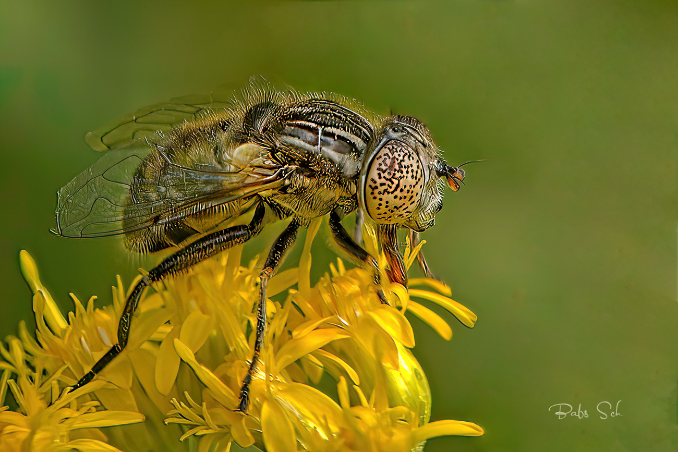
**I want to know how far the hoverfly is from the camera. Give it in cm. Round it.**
2

